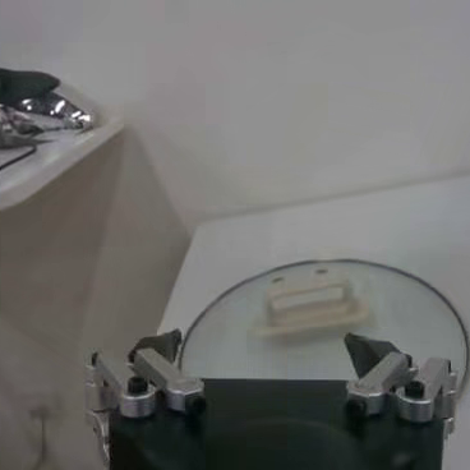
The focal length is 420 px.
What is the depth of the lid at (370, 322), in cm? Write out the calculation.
Physical size ≈ 28.0 cm
Endpoints: (200, 315), (464, 327)
Size in pixels = √((464 - 200)² + (327 - 315)²) = 264 px
Distance from the camera = focal length · physical size / size in pixels = 420 · 28.0 / 264 = 44.5 cm
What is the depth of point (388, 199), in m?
0.666
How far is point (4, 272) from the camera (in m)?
0.840
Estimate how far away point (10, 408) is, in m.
1.038
